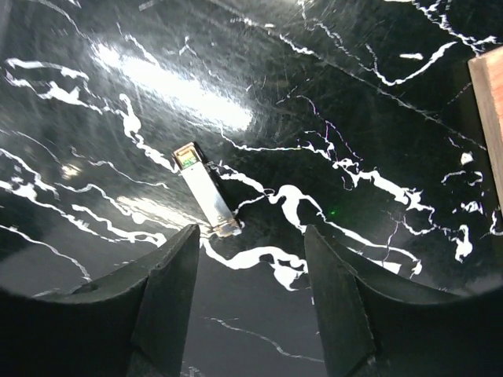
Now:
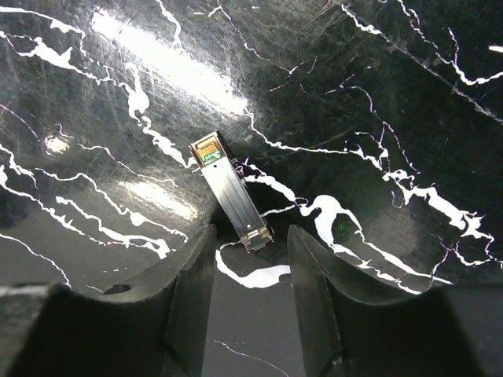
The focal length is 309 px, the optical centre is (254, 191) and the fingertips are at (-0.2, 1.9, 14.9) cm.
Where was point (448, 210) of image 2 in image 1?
[391, 188]
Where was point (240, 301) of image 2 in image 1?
[229, 282]
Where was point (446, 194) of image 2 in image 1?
[388, 175]
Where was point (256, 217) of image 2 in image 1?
[225, 210]
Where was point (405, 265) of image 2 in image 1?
[364, 239]
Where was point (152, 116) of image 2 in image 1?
[144, 134]
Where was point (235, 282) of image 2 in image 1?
[222, 265]
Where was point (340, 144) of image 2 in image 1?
[294, 142]
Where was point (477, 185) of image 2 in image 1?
[412, 165]
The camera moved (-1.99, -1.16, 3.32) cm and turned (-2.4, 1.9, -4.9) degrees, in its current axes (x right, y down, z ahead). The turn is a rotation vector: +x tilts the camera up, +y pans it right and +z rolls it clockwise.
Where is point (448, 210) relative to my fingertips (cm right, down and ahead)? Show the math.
Same point in image 1: (391, 188)
Lens distortion: small
With the camera's turn undone = (391, 188) rotated by (2.4, -1.9, 4.9) degrees = (379, 186)
Shift in x = 379 − 448 = -69 px
Pixels from centre = 379 − 254 = 125 px
Depth = (focal length × move right − pixels from centre × move ahead) ÷ shift = (309 × (-1.99) − 125 × 3.32) ÷ (-69) = (-614.91 − 415) ÷ (-69) = -1029.91 ÷ (-69) = 14.9 cm
Right of the camera = (x − centre x) × depth ÷ focal length = (448 − 254) × 14.9 ÷ 309 = 9.4 cm
Down from the camera = (y − centre y) × depth ÷ focal length = (210 − 191) × 14.9 ÷ 309 = 0.9 cm
Offset = (right, down, depth) − fingertips = (9.4, 0.9, 14.9) − (-0.2, 1.9, 14.9) = (9.6, -1.0, 0.0) cm
Would closing now pinch that exact spot? no
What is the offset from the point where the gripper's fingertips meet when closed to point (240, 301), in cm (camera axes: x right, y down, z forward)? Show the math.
Same point in image 1: (229, 282)
Lens distortion: small
With the camera's turn undone = (229, 282) rotated by (2.4, -1.9, 4.9) degrees = (212, 266)
Shift in y = 266 − 301 = -35 px
Pixels from centre = 266 − 191 = 75 px
Depth = (focal length × move down − pixels from centre × move ahead) ÷ shift = (309 × (-1.16) − 75 × 3.32) ÷ (-35) = (-358.44 − 249) ÷ (-35) = -607.44 ÷ (-35) = 17.4 cm
Right of the camera = (x − centre x) × depth ÷ focal length = (240 − 254) × 17.4 ÷ 309 = -0.8 cm
Down from the camera = (y − centre y) × depth ÷ focal length = (301 − 191) × 17.4 ÷ 309 = 6.2 cm
Offset = (right, down, depth) − fingertips = (-0.8, 6.2, 17.4) − (-0.2, 1.9, 14.9) = (-0.6, 4.3, 2.5) cm
Would closing now pinch that exact spot? no
